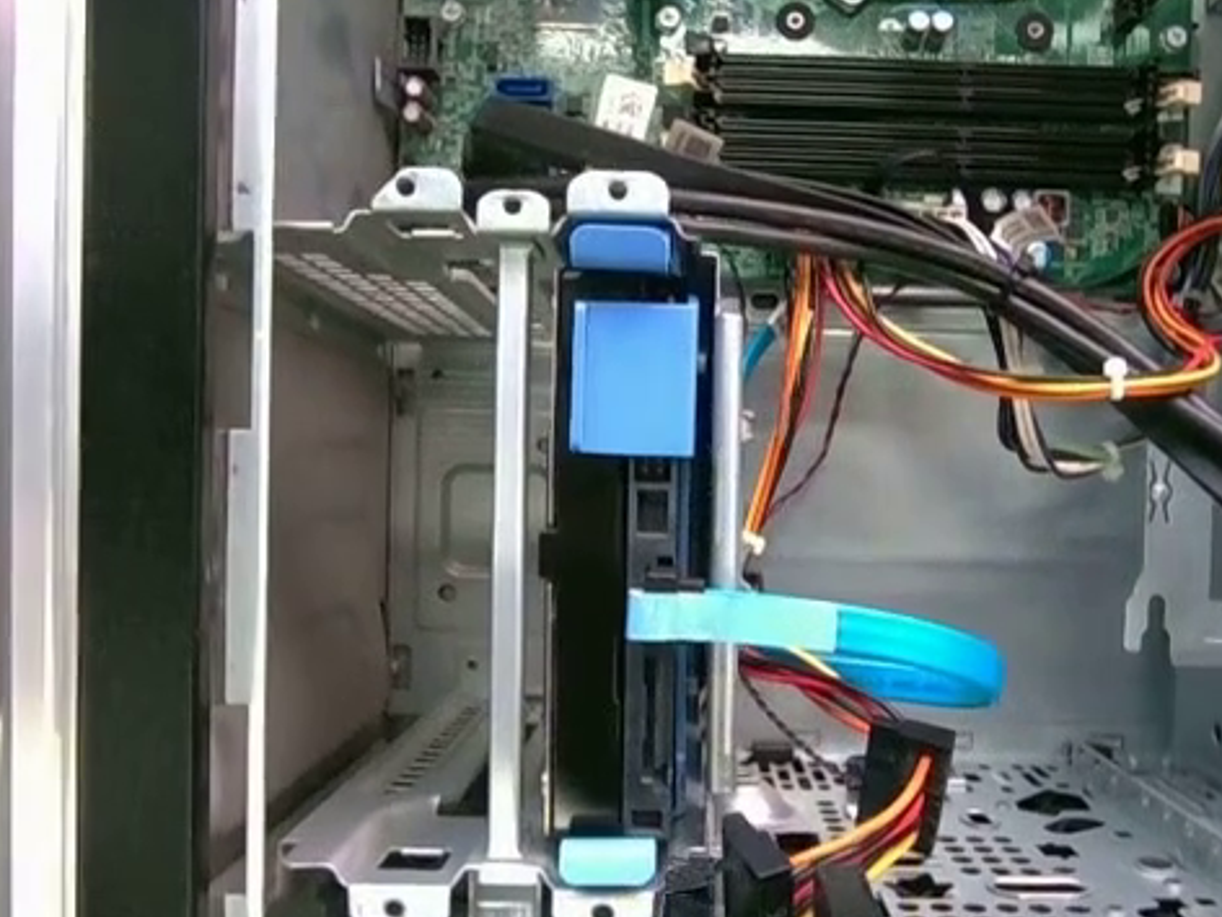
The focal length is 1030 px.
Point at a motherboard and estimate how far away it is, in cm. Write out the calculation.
Location: (889, 29)
Endpoints: (397, 77), (1174, 77)
Span in the image = 1174 - 397 = 777 px
Actual span ≈ 23.7 cm
Depth = focal length × actual span / span in the image = 1030 × 23.7 / 777 = 31.4 cm
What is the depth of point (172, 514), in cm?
15.8
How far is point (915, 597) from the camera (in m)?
0.337
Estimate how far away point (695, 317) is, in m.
0.178
